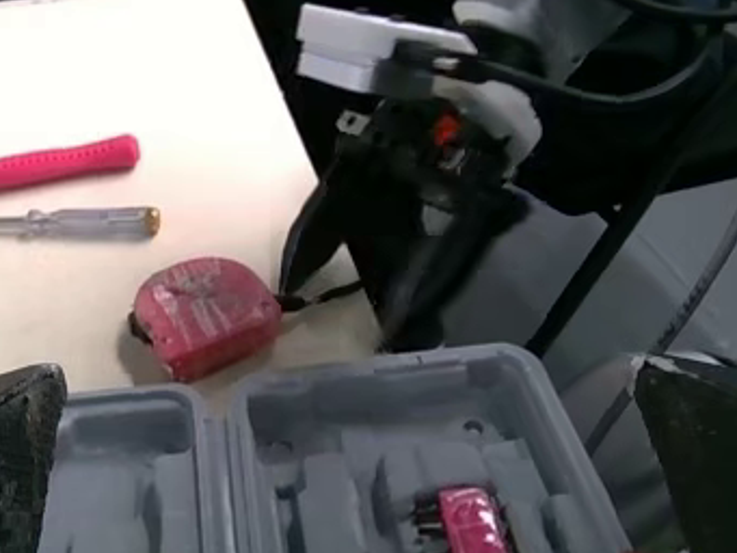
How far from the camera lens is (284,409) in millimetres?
308

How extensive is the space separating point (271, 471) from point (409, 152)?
0.129 meters

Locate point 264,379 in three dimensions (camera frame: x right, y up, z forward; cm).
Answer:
(-3.8, -3.8, 30.9)

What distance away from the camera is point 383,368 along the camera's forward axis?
315 mm

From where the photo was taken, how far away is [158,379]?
34.1 centimetres

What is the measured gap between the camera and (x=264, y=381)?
0.308 m

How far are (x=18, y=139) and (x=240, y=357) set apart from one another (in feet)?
0.788

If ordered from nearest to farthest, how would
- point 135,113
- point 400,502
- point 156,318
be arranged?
1. point 400,502
2. point 156,318
3. point 135,113

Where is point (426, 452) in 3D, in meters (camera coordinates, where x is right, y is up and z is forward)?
(0.019, -0.060, 0.291)

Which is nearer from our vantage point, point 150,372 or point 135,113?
point 150,372

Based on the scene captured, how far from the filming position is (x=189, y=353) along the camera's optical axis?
33.0cm

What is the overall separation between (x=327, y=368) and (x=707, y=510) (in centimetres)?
22.8

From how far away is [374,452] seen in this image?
11.66 inches

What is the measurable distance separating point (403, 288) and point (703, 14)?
0.152 m

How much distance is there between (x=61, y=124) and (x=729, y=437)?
1.571 feet

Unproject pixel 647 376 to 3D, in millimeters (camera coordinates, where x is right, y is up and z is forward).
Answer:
(34, -12, 107)

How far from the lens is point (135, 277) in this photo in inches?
15.40

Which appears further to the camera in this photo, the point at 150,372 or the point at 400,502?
the point at 150,372

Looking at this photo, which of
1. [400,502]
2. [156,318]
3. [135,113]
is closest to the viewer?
[400,502]

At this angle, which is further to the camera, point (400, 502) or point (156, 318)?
point (156, 318)

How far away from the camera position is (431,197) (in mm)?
325

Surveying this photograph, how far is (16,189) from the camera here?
0.450 m

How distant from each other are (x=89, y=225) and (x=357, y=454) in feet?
0.655
